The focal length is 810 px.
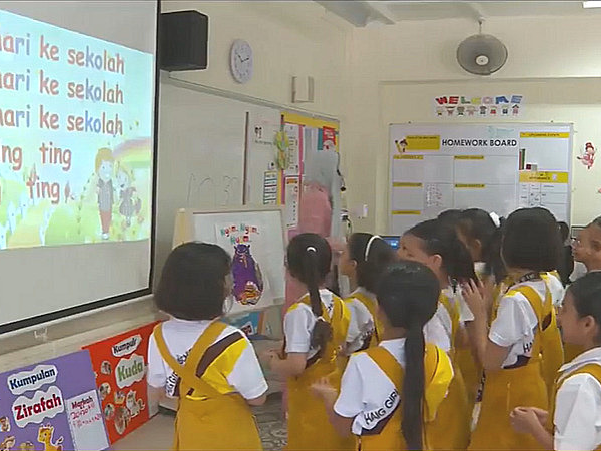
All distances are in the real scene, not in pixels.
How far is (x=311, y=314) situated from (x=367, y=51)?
3863 millimetres

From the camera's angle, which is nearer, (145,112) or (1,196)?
(1,196)

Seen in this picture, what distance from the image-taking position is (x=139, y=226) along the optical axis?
360 cm

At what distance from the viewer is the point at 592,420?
198 centimetres

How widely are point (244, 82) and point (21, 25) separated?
6.41ft

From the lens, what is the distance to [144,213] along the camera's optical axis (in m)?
3.63

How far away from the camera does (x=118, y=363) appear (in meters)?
3.59

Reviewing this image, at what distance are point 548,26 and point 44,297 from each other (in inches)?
168

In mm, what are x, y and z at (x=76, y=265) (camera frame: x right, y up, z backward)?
(-875, -155, -3168)

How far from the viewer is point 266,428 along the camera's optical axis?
4081 millimetres

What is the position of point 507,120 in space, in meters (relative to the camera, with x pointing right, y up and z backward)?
(1.55, 0.78, -6.08)

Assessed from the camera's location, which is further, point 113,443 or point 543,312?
point 113,443

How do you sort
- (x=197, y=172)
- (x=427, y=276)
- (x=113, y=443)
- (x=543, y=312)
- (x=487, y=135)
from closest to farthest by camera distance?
(x=427, y=276)
(x=543, y=312)
(x=113, y=443)
(x=197, y=172)
(x=487, y=135)

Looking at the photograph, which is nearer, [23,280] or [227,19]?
[23,280]

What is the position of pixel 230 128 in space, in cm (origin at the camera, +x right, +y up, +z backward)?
(-38, 53, -449)

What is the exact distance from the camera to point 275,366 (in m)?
2.74

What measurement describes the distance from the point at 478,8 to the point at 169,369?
405 cm

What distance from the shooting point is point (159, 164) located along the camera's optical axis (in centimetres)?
386

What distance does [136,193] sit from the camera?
3538 millimetres

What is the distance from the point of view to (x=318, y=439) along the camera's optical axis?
2.84 metres

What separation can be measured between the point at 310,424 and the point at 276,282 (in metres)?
1.55

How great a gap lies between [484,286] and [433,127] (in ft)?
10.8

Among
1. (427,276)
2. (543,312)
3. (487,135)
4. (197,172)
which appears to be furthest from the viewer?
(487,135)
